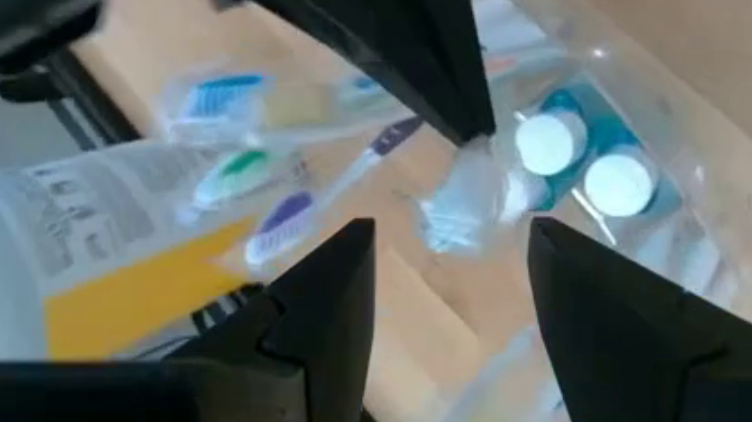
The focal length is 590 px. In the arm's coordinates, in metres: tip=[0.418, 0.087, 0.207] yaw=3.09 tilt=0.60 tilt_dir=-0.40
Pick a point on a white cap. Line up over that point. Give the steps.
White cap: pixel (554, 132)
Where the gripper would land: (611, 141)
Offset right in the image ≈ -0.016 m
Offset up in the image ≈ 0.005 m
Image right, in the arm's axes = (cos(yaw), sin(yaw)) = (cos(3.09), sin(3.09)) = (-0.999, 0.052)
Image up, in the arm's axes = (-sin(yaw), cos(yaw)) = (-0.052, -0.999)
Move = offset right × image right + offset up × image up = -0.016 × (-0.999, 0.052) + 0.005 × (-0.052, -0.999) = (0.016, -0.006) m
New position = tip + move = (0.418, 0.087) + (0.016, -0.006) = (0.434, 0.081) m
Length of the move = √(0.016² + (-0.006)²) = 0.017 m
Lined up already (within 0.02 m)? 0.017 < 0.02, so yes
